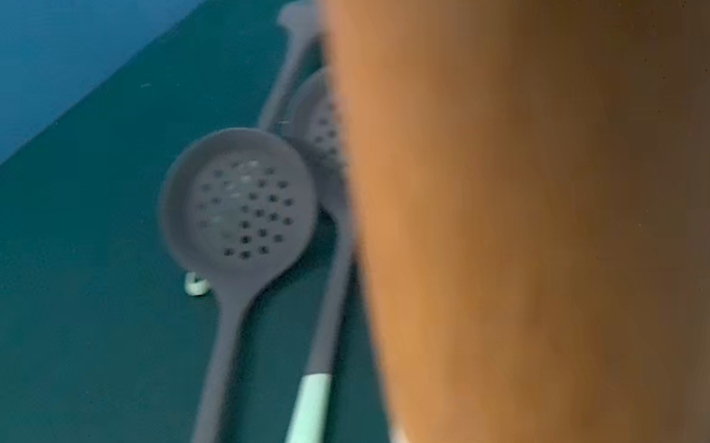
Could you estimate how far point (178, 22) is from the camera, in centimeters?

73.7 cm

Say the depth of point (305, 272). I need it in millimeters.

437 mm

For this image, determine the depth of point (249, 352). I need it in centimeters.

41.3 cm

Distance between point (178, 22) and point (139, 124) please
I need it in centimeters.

16.2 cm

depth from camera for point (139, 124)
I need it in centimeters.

62.9 cm

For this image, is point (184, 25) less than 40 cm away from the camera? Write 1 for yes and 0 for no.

0

